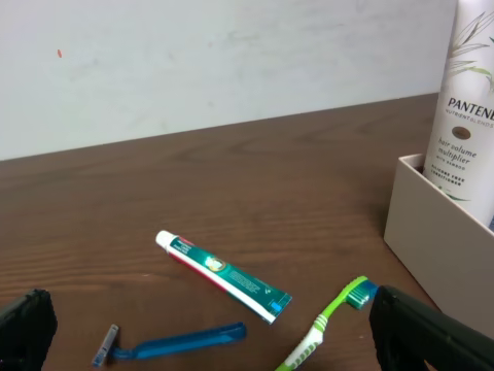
If the end effector travels 0.3 metres straight along where it's pointed, does it stop short of the white Pantene tube near (482, 128)? (yes/no)
=> no
Does the toothpaste tube near (265, 299) lie closer than 0.1 metres to the tips of the claw? (yes/no)
=> no
Homework: in the wrist camera image, how far above or below the gripper axis is the white Pantene tube near (482, 128)? I need it in m.
=> 0.013 metres up
is the white Pantene tube near (482, 128) more right than the gripper fingers
(yes/no)
=> yes
